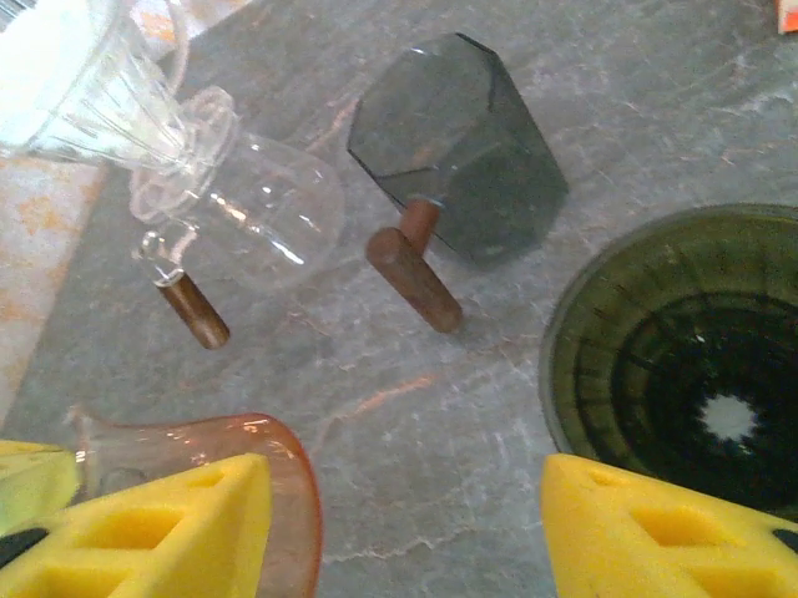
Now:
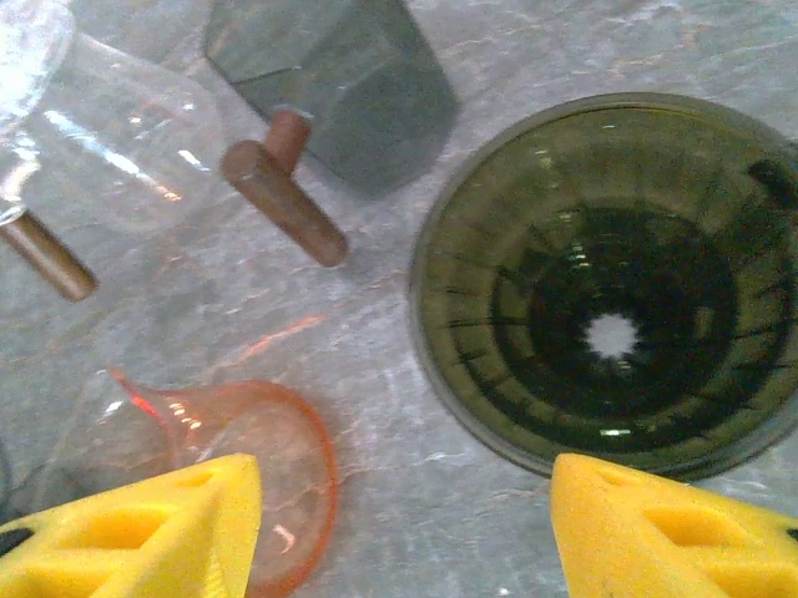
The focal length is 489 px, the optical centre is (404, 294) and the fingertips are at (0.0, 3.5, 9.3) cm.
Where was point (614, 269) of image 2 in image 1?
[733, 352]
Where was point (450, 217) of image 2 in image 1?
[579, 304]
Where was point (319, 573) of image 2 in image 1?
out of view
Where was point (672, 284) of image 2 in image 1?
[792, 371]
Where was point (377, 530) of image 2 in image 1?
[485, 589]
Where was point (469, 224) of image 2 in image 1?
[595, 311]
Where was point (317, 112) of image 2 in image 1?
[445, 201]
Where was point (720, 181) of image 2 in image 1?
out of view
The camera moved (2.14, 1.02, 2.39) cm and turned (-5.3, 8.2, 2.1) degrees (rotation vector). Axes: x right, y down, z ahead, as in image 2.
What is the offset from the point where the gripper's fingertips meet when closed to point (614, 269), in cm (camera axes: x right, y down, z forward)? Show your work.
In image 1: (733, 352)
Lens distortion: small
With the camera's turn undone = (733, 352) rotated by (5.3, -8.2, -2.1) degrees = (639, 294)
Parallax in x = 639 - 614 = 25 px
Pixels from centre = 639 - 404 = 235 px
Depth = (focal length * move right - pixels from centre * move ahead) / parallax = (489 * 2.14 - 235 * 2.39) / 25 = (1046.46 - 561.65) / 25 = 484.81 / 25 = 19.4 cm
Right of the camera = (x - centre x) * depth / focal length = (614 - 404) * 19.4 / 489 = 8.3 cm
Down from the camera = (y - centre y) * depth / focal length = (269 - 294) * 19.4 / 489 = -1.0 cm
From the fingertips = (right, down, depth) - fingertips = (8.3, -1.0, 19.4) - (0.0, 3.5, 9.3) = (8.3, -4.5, 10.1) cm
Between the fingers? no
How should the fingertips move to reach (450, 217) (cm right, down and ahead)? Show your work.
In image 1: (579, 304)
Lens distortion: small
With the camera's turn undone = (579, 304) rotated by (5.3, -8.2, -2.1) degrees = (503, 254)
Parallax in x = 503 - 450 = 53 px
Pixels from centre = 503 - 404 = 99 px
Depth = (focal length * move right - pixels from centre * move ahead) / parallax = (489 * 2.14 - 99 * 2.39) / 53 = (1046.46 - 236.61) / 53 = 809.85 / 53 = 15.3 cm
Right of the camera = (x - centre x) * depth / focal length = (450 - 404) * 15.3 / 489 = 1.4 cm
Down from the camera = (y - centre y) * depth / focal length = (217 - 294) * 15.3 / 489 = -2.4 cm
From the fingertips = (right, down, depth) - fingertips = (1.4, -2.4, 15.3) - (0.0, 3.5, 9.3) = (1.4, -5.9, 6.0) cm
Between the fingers? no
